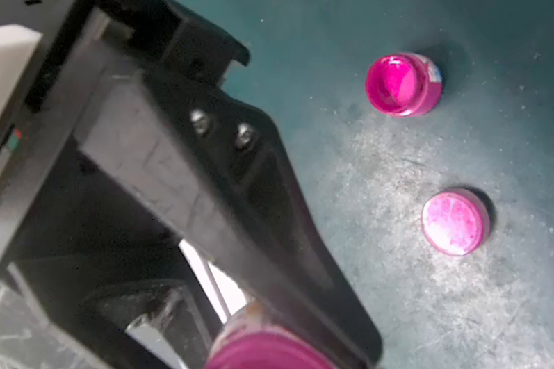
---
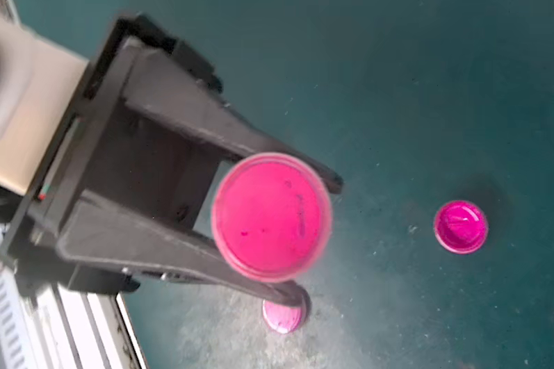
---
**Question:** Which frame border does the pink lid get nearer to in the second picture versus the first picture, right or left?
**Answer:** left

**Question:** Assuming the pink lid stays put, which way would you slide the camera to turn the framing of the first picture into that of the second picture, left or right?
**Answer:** right

